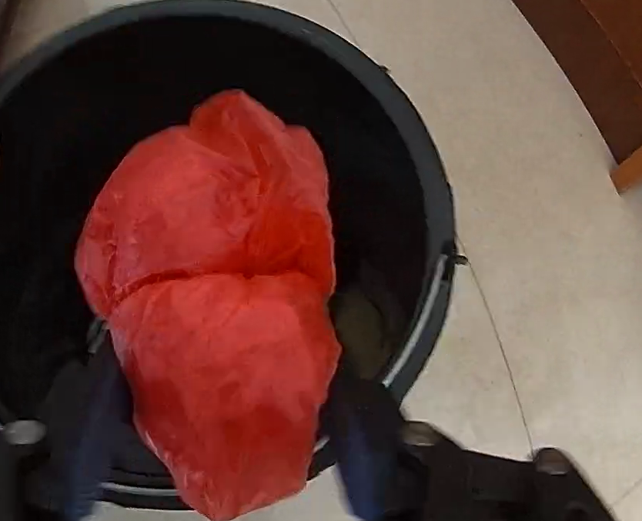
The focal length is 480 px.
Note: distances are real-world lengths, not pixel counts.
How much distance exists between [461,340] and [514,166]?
204 millimetres

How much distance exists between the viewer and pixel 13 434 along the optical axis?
0.225 feet

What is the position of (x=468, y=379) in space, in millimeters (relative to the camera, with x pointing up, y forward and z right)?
(-114, 429, 144)

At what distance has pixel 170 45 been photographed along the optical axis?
0.235m

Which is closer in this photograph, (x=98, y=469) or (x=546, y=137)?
(x=98, y=469)

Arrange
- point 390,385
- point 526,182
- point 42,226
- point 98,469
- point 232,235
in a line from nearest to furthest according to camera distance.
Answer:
point 98,469, point 232,235, point 390,385, point 42,226, point 526,182

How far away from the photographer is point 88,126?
0.858 ft

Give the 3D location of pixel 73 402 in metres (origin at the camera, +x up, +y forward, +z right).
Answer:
(-0.030, 0.083, -0.048)

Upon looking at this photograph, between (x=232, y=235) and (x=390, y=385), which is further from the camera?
(x=390, y=385)

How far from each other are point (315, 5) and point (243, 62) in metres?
0.346

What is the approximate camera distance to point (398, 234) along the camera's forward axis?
0.235 metres

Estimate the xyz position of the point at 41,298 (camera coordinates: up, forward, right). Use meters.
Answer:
(-0.028, 0.263, -0.176)

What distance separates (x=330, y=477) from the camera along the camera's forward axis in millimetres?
390

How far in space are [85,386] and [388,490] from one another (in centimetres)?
6.3

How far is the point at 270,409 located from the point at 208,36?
0.212m

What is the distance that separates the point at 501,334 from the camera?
445mm

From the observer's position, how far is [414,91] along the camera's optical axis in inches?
19.93

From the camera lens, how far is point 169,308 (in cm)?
9.5

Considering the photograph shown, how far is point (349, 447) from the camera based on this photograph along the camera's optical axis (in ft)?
0.295

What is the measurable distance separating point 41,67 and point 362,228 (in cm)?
20.6

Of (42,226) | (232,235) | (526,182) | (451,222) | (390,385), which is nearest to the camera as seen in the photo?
(232,235)

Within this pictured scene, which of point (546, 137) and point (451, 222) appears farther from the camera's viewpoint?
point (546, 137)

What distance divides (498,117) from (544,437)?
13.87 inches
